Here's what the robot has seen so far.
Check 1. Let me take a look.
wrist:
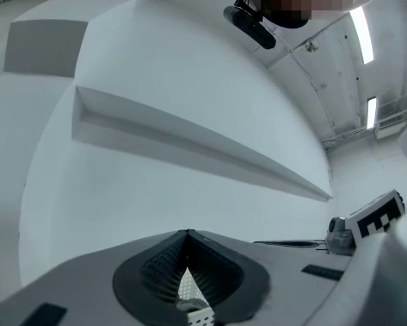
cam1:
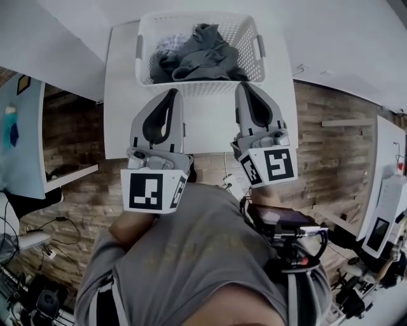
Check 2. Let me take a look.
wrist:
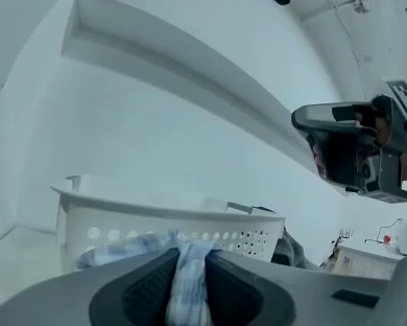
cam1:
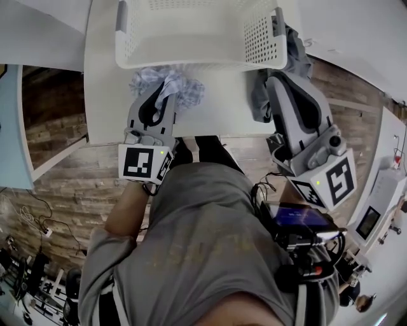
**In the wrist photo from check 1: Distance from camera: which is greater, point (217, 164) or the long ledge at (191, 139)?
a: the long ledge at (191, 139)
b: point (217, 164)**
b

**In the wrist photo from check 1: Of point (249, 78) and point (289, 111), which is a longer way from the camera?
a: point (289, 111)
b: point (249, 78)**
a

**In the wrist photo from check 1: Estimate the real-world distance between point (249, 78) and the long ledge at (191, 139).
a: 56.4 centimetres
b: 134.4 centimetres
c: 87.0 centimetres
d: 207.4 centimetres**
c

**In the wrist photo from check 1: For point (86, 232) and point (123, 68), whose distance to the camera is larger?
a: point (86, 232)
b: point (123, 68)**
b

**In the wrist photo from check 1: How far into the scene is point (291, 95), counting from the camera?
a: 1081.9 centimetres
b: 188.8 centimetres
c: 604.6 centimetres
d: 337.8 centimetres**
b

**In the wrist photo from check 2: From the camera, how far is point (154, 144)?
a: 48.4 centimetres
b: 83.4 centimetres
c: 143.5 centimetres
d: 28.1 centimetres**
a

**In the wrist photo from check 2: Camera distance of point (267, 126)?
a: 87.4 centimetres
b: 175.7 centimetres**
a

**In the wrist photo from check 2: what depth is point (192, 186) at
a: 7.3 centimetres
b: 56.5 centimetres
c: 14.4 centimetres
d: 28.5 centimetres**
b

